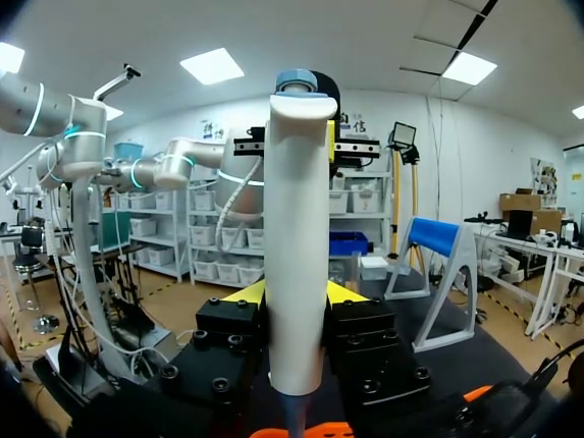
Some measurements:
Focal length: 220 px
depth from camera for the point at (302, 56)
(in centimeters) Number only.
184.4

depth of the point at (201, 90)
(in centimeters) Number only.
246.6

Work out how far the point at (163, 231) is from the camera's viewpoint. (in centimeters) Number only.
312.5

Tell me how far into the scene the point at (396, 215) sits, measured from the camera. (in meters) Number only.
1.918

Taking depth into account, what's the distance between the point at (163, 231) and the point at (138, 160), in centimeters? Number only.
287.2

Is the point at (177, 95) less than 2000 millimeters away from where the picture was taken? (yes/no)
No

